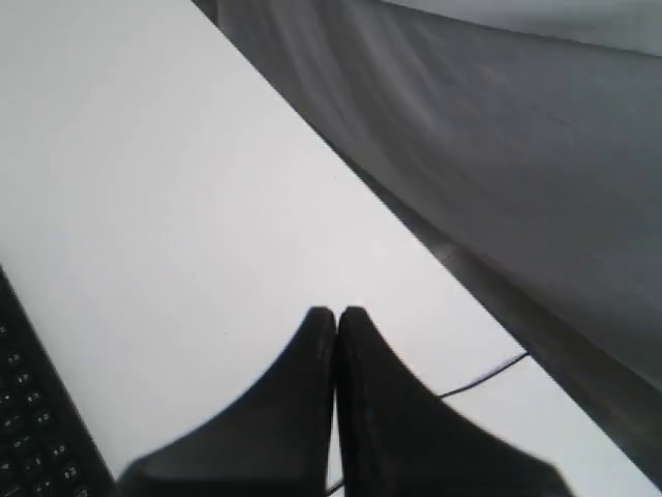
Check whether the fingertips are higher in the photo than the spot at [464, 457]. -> Yes
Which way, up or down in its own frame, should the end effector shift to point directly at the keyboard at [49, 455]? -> Down
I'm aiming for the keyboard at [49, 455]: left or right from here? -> Left
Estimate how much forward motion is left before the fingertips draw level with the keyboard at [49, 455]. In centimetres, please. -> Roughly 19.9 cm
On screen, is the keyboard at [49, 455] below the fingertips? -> Yes
